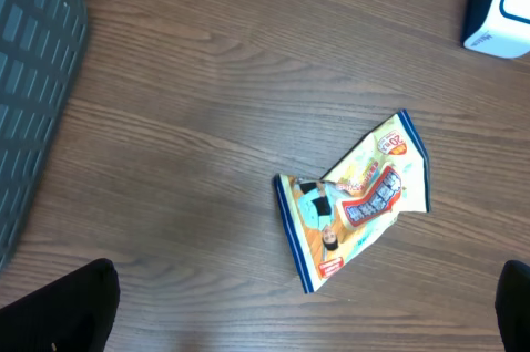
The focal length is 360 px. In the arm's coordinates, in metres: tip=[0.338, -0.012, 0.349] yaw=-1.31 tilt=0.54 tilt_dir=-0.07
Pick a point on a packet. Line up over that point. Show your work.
Packet: at (340, 208)
Spot straight below the gripper: (244, 195)
Gap right in the picture ≈ 0.109 m
Gap up in the picture ≈ -0.013 m
Picture right, in the arm's axes = (cos(yaw), sin(yaw)) = (cos(-1.31), sin(-1.31)) = (0.258, -0.966)
Picture up, in the arm's axes = (-sin(yaw), cos(yaw)) = (0.966, 0.258)
Move = gap right × picture right + gap up × picture up = 0.109 × (0.258, -0.966) + (-0.013) × (0.966, 0.258) = (0.016, -0.109) m
New position = tip + move = (0.338, -0.012) + (0.016, -0.109) = (0.354, -0.121) m
Length of the move = √(0.016² + (-0.109)²) = 0.110 m
Lined up before the move (within 0.02 m)? 0.110 ≥ 0.02, so no
